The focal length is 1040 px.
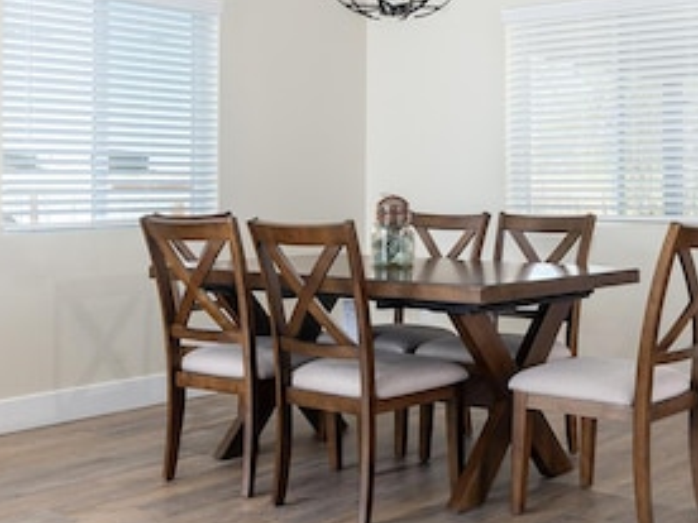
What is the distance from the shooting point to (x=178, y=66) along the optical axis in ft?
17.9

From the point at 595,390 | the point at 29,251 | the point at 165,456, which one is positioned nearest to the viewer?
the point at 595,390

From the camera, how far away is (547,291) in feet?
10.9

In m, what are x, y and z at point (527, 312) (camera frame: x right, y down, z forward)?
(0.65, 0.18, 3.73)

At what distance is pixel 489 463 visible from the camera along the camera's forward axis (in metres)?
3.50

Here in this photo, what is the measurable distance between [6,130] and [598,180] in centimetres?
290

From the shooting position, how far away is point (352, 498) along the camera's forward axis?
11.8ft

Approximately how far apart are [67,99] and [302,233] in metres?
2.17

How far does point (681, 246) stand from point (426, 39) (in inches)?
133

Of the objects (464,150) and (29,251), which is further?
(464,150)

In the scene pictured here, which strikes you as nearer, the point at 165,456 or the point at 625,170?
the point at 165,456

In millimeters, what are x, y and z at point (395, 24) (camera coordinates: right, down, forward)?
(289, -1447, 6283)

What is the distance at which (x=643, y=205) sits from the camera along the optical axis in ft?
17.2

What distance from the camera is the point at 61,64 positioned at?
495 centimetres

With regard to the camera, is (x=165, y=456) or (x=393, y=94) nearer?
(x=165, y=456)

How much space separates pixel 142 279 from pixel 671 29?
9.61 feet

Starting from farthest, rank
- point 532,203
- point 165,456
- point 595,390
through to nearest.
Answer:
1. point 532,203
2. point 165,456
3. point 595,390

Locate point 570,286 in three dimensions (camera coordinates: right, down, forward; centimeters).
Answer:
(73, 8, 340)

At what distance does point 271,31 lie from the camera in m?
5.88

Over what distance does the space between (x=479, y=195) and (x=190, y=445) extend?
92.9 inches

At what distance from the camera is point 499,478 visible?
379cm

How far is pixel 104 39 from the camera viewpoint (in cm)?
512

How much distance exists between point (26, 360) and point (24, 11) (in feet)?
5.14
